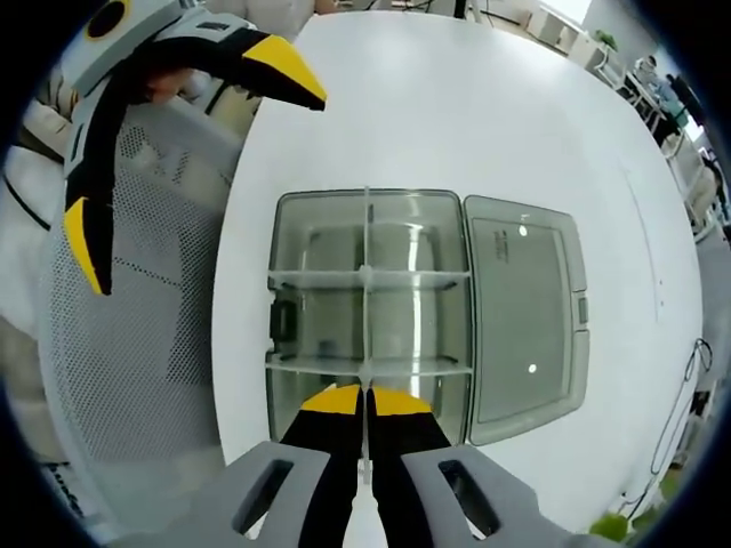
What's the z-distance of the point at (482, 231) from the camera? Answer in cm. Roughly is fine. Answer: 15
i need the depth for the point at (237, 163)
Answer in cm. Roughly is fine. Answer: 22
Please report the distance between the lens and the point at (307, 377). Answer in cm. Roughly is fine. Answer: 16
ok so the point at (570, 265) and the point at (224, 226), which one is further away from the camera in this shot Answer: point at (224, 226)
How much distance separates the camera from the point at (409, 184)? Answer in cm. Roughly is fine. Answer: 19
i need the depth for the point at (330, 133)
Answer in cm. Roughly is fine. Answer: 21
